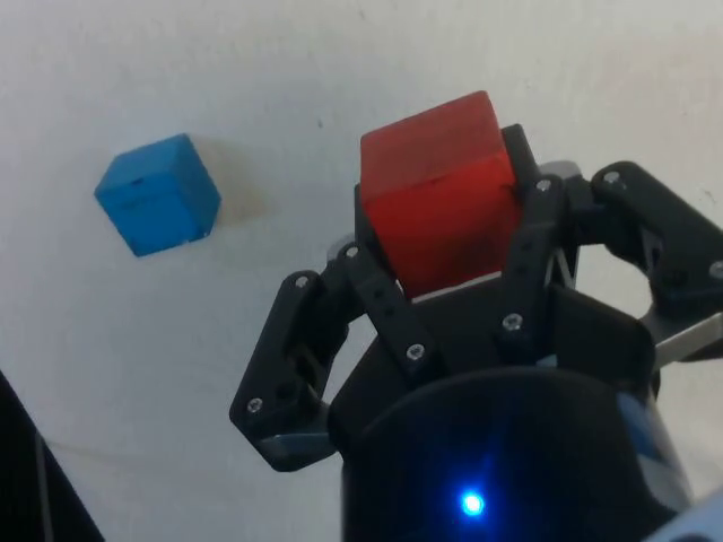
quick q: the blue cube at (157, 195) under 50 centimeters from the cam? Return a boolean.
True
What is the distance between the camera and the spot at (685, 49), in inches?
15.6 inches
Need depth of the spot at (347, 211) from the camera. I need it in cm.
46.3 centimeters
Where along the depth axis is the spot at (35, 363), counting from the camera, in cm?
54.9 centimeters
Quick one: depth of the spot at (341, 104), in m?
0.419 meters
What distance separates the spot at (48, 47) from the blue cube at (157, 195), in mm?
107 millimeters
